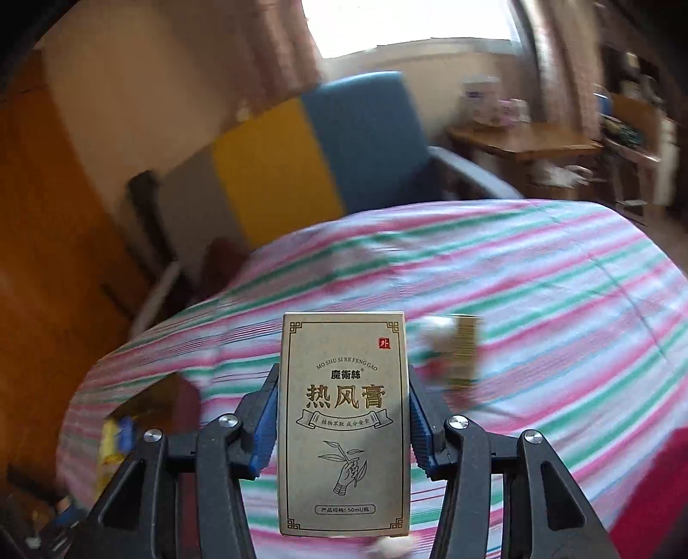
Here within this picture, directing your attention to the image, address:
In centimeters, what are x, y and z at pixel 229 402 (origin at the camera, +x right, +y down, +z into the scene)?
(-16.2, 14.5, 33.6)

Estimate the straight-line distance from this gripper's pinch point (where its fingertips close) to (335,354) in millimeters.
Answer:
32

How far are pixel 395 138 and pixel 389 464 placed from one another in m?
0.93

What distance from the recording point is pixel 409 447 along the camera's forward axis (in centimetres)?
8.7

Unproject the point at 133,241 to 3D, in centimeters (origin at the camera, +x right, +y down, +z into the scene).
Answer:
(-125.8, -36.1, 119.6)

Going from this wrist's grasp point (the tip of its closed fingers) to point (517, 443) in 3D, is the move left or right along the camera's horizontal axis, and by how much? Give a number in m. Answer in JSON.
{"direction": "right", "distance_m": 0.057}

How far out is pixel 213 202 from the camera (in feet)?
2.92

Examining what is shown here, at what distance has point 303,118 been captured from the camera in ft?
2.44

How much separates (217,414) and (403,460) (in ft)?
1.08

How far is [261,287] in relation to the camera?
0.49 metres

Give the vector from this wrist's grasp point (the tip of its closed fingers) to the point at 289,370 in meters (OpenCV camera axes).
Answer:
(-0.022, -0.009, -0.029)

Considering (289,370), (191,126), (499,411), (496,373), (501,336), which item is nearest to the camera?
(289,370)

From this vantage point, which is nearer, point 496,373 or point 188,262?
point 496,373

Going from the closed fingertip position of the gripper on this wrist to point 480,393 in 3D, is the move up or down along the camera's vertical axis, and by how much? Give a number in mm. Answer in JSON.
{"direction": "down", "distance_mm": 60}

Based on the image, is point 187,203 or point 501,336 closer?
point 501,336

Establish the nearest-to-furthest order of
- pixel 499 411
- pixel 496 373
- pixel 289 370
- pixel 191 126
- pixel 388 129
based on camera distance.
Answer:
1. pixel 289 370
2. pixel 499 411
3. pixel 496 373
4. pixel 388 129
5. pixel 191 126

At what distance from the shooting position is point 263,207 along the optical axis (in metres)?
0.90

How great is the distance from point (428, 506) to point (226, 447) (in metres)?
0.21

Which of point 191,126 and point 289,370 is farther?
point 191,126

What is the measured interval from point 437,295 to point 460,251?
0.10 m

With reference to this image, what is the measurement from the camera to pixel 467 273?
1.179ft

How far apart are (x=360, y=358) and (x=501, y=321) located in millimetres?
264

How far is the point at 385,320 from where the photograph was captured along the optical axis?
108mm

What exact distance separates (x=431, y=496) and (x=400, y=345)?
18.6 centimetres

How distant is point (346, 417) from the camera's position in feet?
0.30

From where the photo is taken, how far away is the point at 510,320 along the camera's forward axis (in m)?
0.28

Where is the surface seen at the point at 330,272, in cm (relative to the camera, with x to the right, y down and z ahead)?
(-2.0, -4.8, 44.2)
